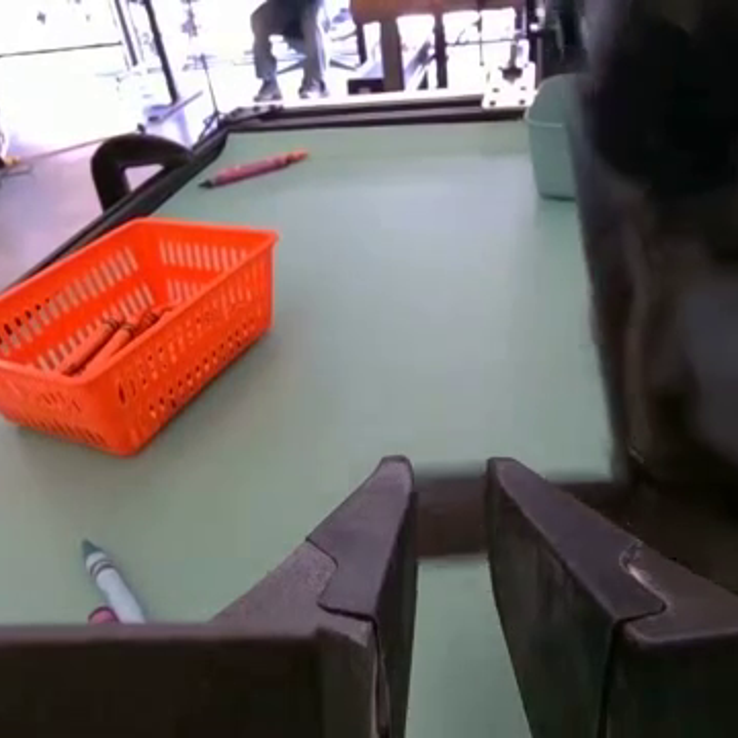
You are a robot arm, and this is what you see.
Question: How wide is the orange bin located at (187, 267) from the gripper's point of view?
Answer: 17.3 centimetres

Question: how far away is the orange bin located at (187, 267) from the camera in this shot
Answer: 43.8 centimetres

